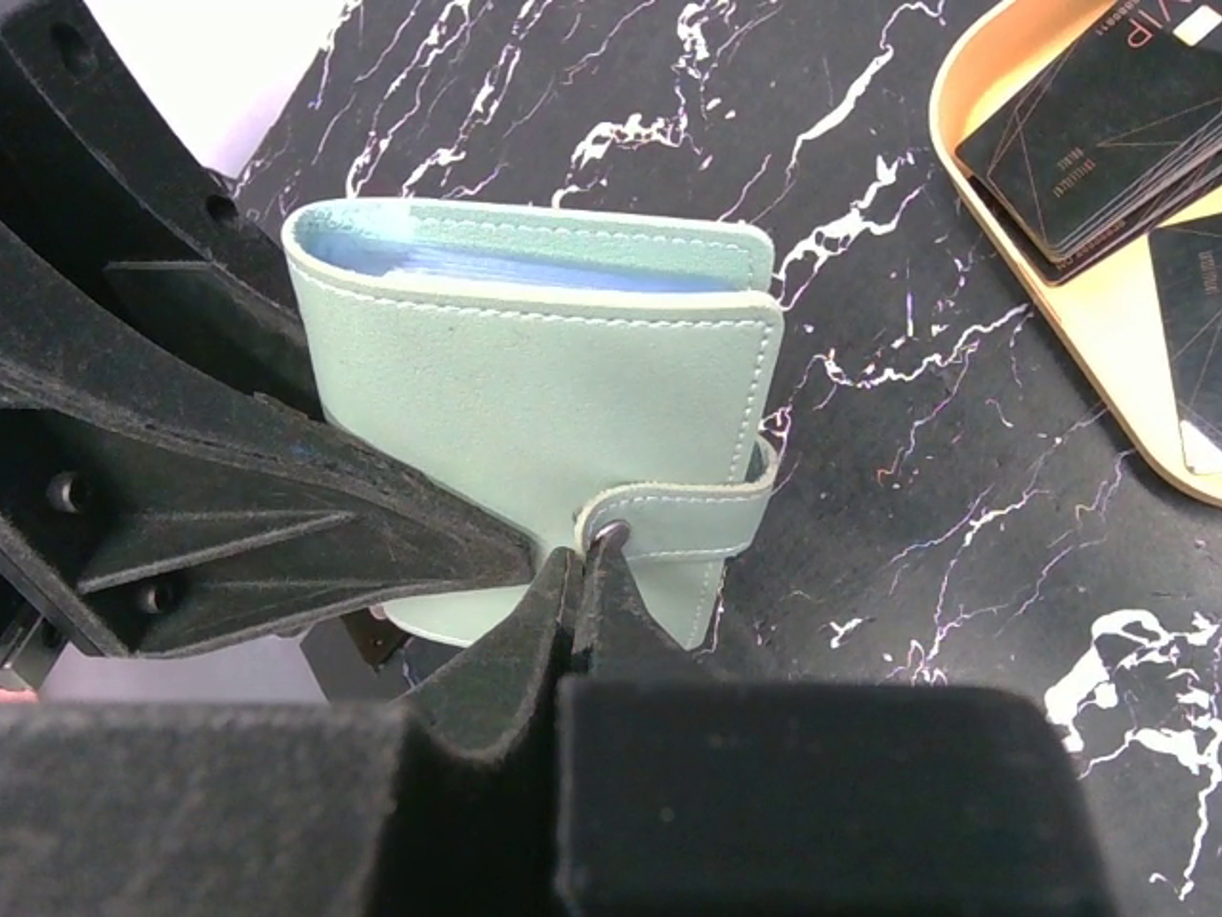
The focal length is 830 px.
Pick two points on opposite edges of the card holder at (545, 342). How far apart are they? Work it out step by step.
True size ≈ 7.3 cm
Opposite edges: (323, 404), (759, 438)
Apparent size = √((759 − 323)² + (438 − 404)²) = 437 px
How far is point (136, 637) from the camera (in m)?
0.15
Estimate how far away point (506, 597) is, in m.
0.17
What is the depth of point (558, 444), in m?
0.14
